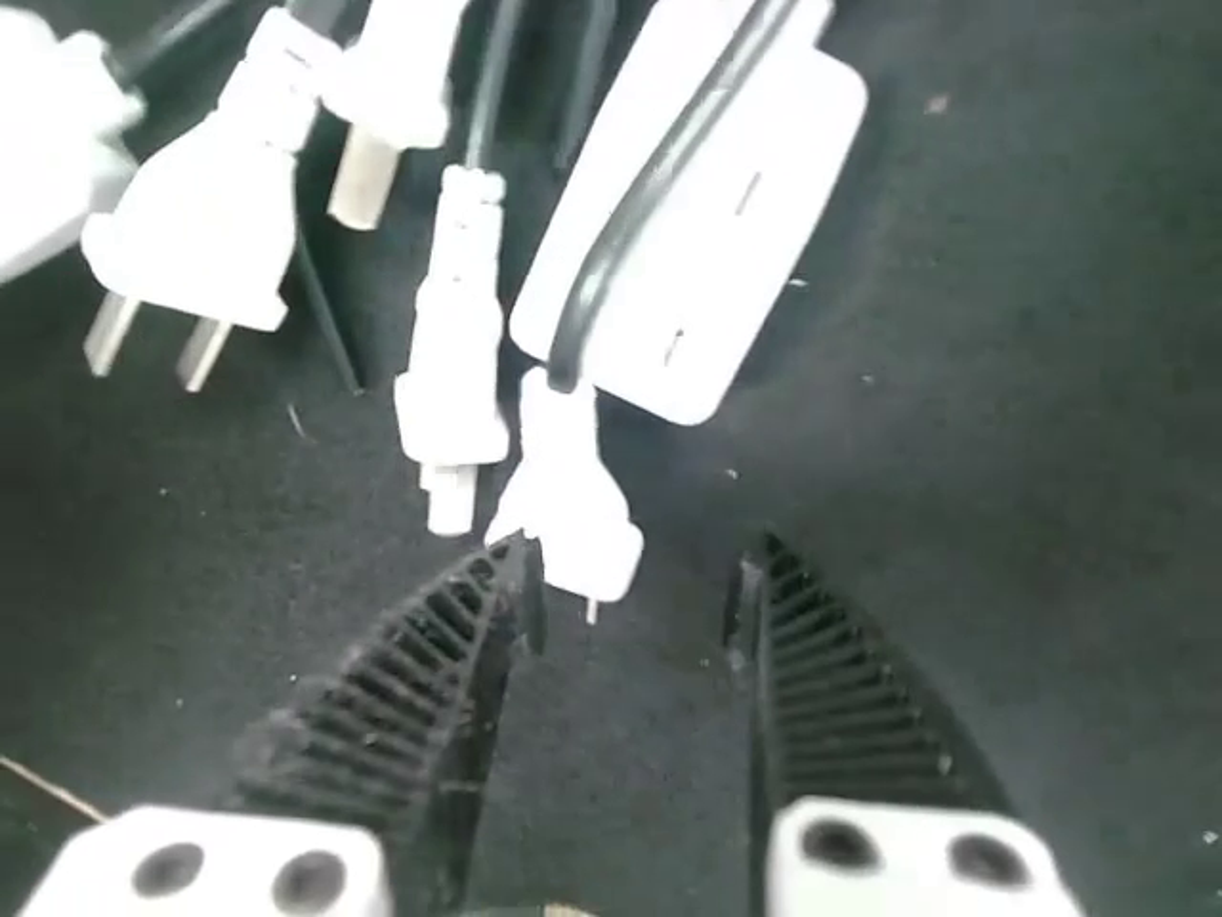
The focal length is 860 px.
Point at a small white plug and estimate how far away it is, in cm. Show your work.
Location: (562, 497)
Edge pixels: (554, 585), (596, 409)
Size in the image = sqrt((596 - 554)^2 + (585 - 409)^2) = 181 px
Real size: about 2.8 cm
Distance = focal length * real size / size in the image = 860 * 2.8 / 181 = 13.3 cm
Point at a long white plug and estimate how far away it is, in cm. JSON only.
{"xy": [65, 113], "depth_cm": 12.2}
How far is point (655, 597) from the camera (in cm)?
15.6
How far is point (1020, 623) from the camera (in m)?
0.156
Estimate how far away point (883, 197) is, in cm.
12.7
